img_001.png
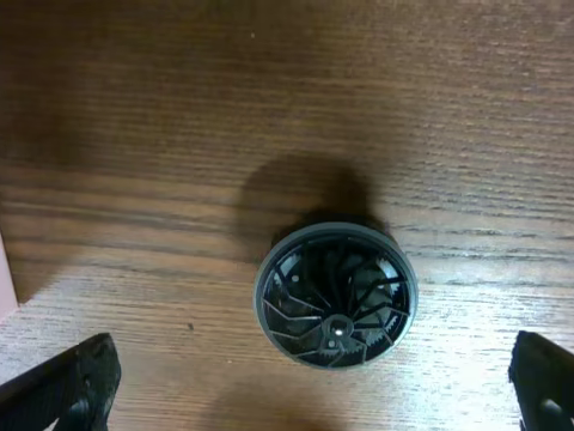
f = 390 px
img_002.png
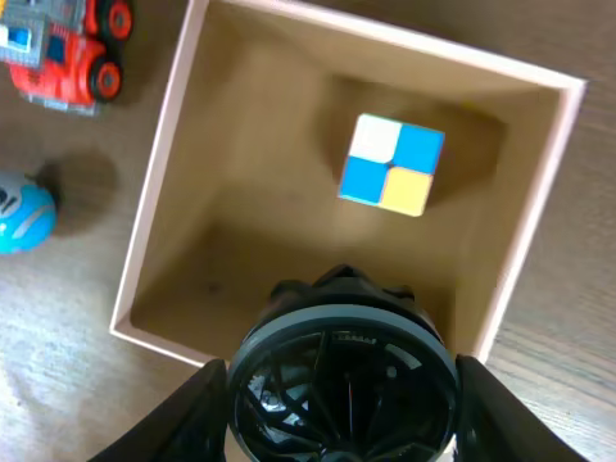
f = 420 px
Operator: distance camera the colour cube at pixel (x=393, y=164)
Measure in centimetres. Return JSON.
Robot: {"estimate_cm": 24.2}
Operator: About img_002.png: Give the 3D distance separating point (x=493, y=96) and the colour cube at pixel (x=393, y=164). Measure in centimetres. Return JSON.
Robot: {"estimate_cm": 6.7}
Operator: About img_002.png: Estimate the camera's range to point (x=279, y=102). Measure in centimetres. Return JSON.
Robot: {"estimate_cm": 30.2}
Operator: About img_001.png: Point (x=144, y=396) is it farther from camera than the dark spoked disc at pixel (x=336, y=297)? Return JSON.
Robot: {"estimate": true}
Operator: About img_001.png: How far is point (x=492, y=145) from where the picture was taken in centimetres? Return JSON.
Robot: {"estimate_cm": 12.6}
